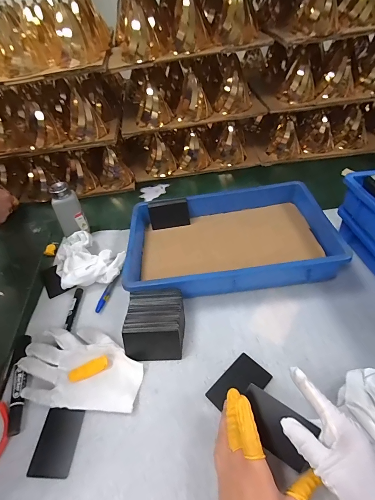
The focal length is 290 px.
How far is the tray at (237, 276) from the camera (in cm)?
55.8
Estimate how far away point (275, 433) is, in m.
0.316
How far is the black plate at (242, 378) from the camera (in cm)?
39.9
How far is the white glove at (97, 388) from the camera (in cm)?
43.4
